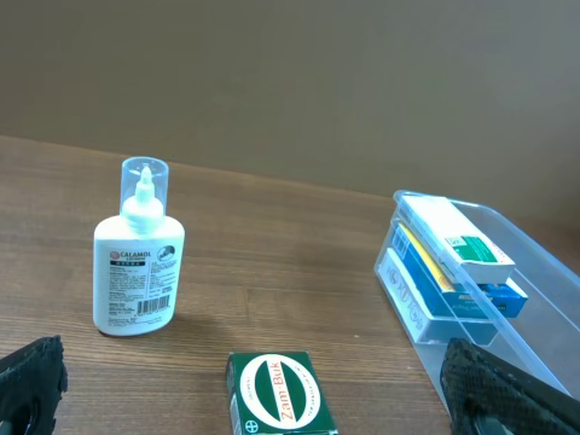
Given the spot at (533,135) and the spot at (138,116), return the one farther from the camera. Return JSON.
=> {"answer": "spot at (533,135)"}
What is the distance between the spot at (487,148) and the spot at (138,116), measured point to point, in centimetres? Return JSON.
=> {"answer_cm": 56.5}
Taking 10 centimeters as the threshold, is the spot at (116,394) beyond it from the camera? Return JSON.
=> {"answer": true}
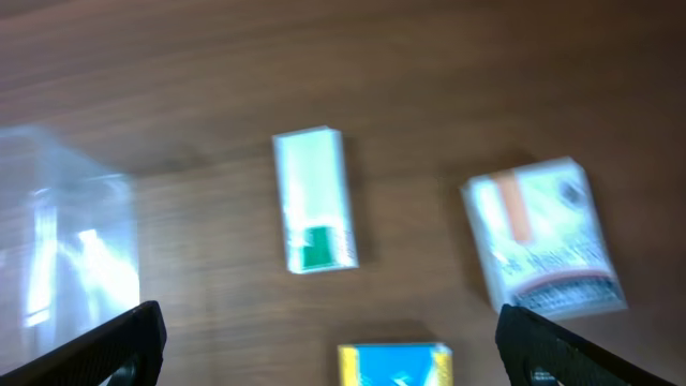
Given the spot at (60,355) and the spot at (266,325), return the one farther from the camera. Return JSON.
=> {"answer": "spot at (266,325)"}
What is the distance between the spot at (416,369) and the spot at (93,57), measured point to point, in centimetres? Return JSON.
=> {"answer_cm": 44.7}
Taking 50 centimeters as the threshold, is the spot at (416,369) beyond it from the camera? Return JSON.
=> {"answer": false}
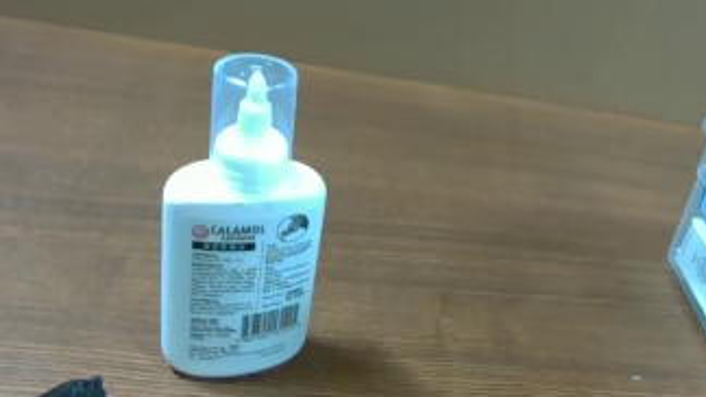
Given the spot at (210,286) and the spot at (467,44), return the one farther from the camera. Return JSON.
=> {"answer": "spot at (467,44)"}
What is the distance between the spot at (125,347) and the spot at (210,286), measured point to point, in centimetres? Return JSON.
=> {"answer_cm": 6.8}
Taking 20 centimeters as the threshold, is the spot at (301,352) beyond it from the camera? Return JSON.
=> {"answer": true}
